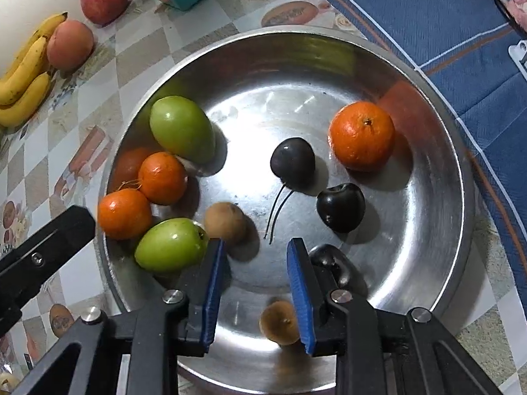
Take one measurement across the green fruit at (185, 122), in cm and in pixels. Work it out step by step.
Actual span ≈ 3.7 cm
Opposite edges: (173, 153), (194, 102)
Span in the image = √((194 − 173)² + (153 − 102)²) = 55 px
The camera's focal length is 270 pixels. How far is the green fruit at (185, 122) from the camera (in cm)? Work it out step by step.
Depth = focal length × actual span / span in the image = 270 × 3.7 / 55 = 18.2 cm
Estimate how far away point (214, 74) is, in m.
0.19
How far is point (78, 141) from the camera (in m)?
0.25
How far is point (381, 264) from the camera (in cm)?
14.0
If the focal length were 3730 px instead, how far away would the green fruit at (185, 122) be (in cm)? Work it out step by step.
Depth = focal length × actual span / span in the image = 3730 × 3.7 / 55 = 250.9 cm
